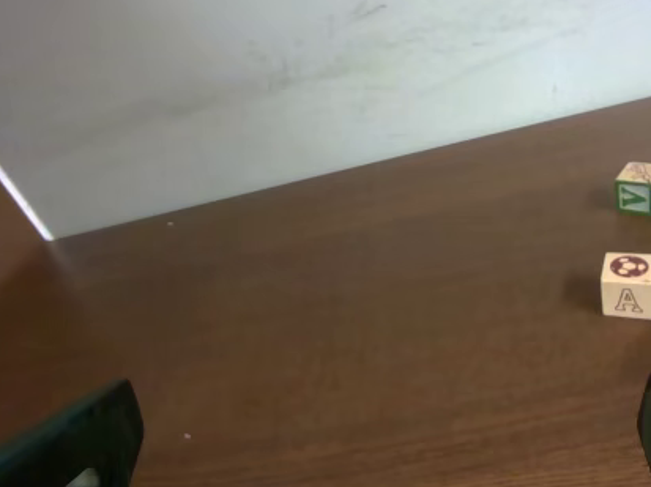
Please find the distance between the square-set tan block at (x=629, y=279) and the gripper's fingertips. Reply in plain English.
Distance is 25.3 centimeters.

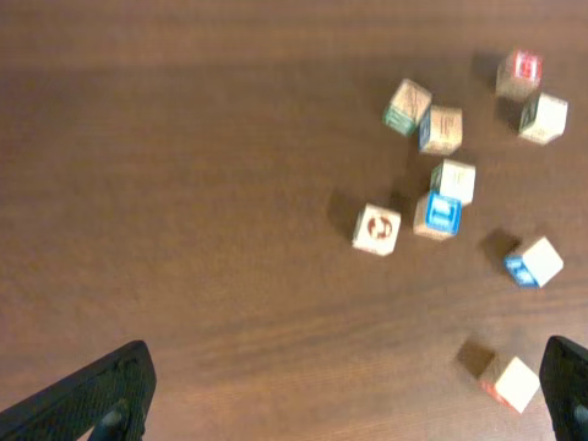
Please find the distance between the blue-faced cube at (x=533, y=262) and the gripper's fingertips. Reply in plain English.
Distance is 29.6 centimeters.

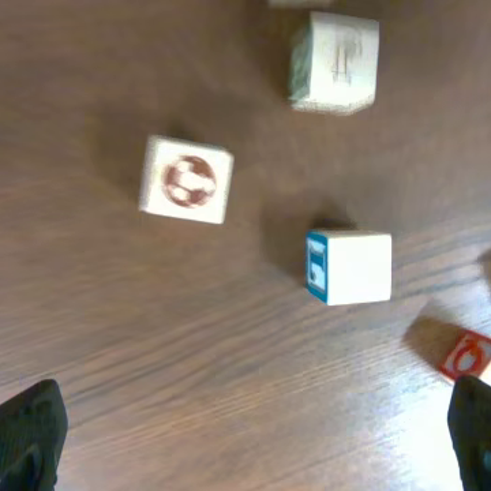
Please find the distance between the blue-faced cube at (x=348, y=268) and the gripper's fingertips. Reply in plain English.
Distance is 11.4 centimeters.

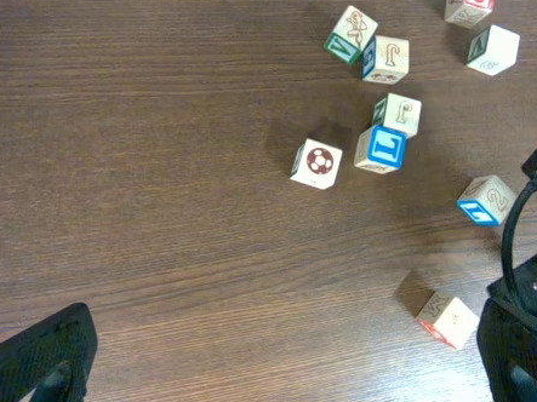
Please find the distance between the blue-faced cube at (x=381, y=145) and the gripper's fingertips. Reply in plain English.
Distance is 24.4 centimeters.

